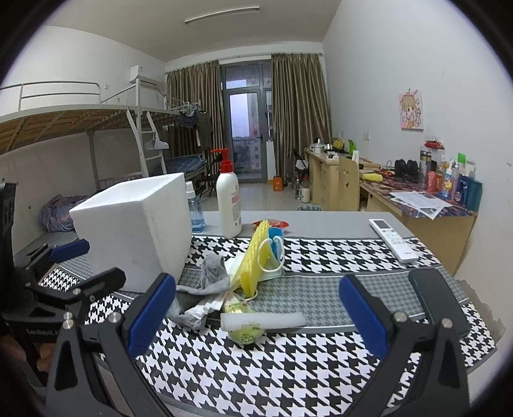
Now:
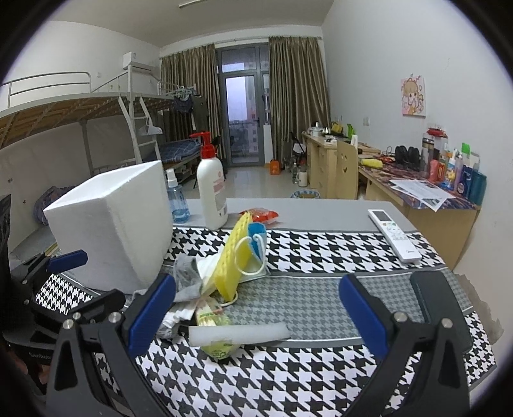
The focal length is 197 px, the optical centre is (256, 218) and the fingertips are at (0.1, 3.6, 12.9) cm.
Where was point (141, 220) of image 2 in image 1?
[170, 224]
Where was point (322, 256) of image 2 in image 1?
[329, 259]
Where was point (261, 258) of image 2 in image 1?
[279, 259]
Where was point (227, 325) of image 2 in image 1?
[254, 312]
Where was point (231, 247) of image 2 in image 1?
[254, 247]
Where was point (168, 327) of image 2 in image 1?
[198, 318]
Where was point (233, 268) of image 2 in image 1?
[257, 265]
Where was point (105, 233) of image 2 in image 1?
[139, 233]
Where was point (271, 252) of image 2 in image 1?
[284, 256]
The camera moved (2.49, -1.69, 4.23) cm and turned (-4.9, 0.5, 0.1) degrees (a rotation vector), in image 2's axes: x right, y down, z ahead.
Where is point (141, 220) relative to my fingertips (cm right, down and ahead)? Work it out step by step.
In image 1: (170, 224)
Lens distortion: too large to triangulate
Depth by eye ≈ 24.8 cm
Right of the camera ≈ -16.5 cm
Down from the camera ≈ 0.2 cm
From the fingertips = (right, down, depth) − fingertips = (-16.5, 0.2, 24.8) − (0.1, 3.6, 12.9) = (-16.6, -3.4, 11.9) cm
Is that point where the fingertips would close? no
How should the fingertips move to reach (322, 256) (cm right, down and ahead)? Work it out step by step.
In image 1: (329, 259)
Lens distortion: too large to triangulate
Depth by eye ≈ 32.3 cm
Right of the camera ≈ 11.4 cm
Down from the camera ≈ 6.5 cm
From the fingertips = (right, down, depth) − fingertips = (11.4, 6.5, 32.3) − (0.1, 3.6, 12.9) = (11.3, 2.9, 19.4) cm
Is that point where the fingertips would close? no
